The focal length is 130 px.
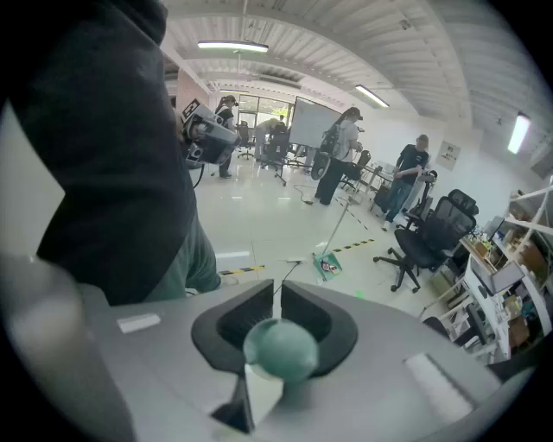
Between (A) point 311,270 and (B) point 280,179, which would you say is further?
(B) point 280,179

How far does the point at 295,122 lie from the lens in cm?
213.5

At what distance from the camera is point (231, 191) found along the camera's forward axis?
212.5 cm

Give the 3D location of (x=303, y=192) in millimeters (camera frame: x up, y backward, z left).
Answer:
(529, -2559, -509)

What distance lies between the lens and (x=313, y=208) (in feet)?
6.82

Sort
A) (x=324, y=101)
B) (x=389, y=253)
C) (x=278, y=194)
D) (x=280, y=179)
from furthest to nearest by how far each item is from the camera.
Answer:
(x=324, y=101), (x=280, y=179), (x=278, y=194), (x=389, y=253)

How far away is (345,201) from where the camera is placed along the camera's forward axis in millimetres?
2563

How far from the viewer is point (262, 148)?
132.50 inches

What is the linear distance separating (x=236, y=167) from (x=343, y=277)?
3332 mm

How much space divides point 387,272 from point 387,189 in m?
2.34

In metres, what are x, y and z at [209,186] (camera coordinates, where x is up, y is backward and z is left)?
(0.563, -2.139, 1.229)

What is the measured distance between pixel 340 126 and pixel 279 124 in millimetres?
1825

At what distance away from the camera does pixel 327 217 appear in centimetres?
190.7

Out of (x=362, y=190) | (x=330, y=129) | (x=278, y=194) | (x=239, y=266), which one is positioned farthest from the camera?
(x=362, y=190)

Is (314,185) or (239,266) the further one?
(314,185)

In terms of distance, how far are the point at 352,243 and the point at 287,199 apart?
3.976ft

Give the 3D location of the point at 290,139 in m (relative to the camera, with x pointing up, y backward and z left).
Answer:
(1.545, -2.315, -0.242)

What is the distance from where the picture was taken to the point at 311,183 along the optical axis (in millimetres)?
3102

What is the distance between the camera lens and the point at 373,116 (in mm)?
3255

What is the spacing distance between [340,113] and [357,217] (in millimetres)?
2304

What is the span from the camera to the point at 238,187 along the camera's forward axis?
226.3 centimetres

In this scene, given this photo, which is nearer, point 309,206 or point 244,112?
point 309,206

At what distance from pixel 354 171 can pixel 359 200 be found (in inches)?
30.13
